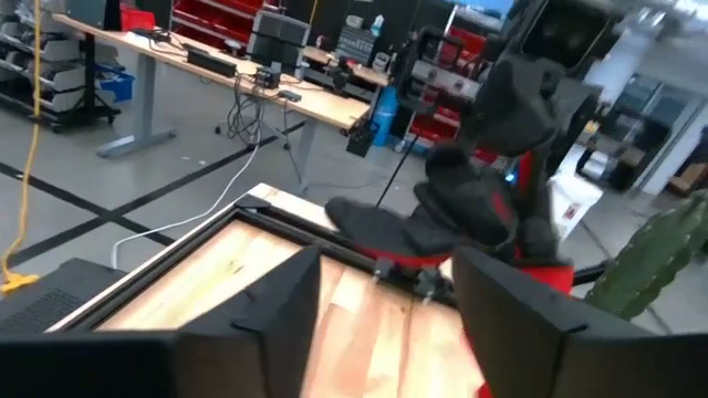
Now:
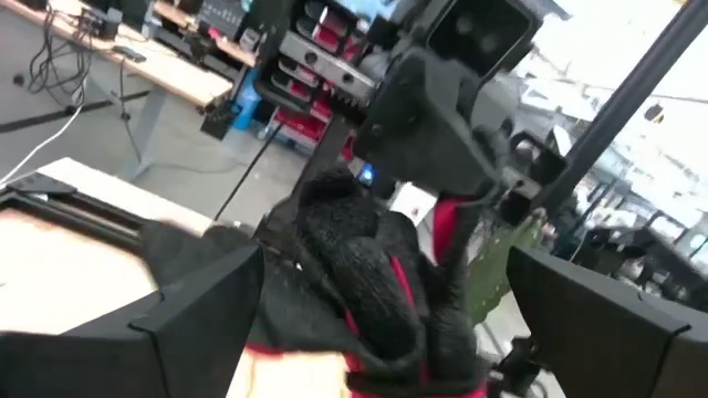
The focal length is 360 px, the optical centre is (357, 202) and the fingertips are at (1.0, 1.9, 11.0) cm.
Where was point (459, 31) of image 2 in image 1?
[546, 36]
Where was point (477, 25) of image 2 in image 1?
[561, 29]
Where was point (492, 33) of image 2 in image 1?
[577, 32]
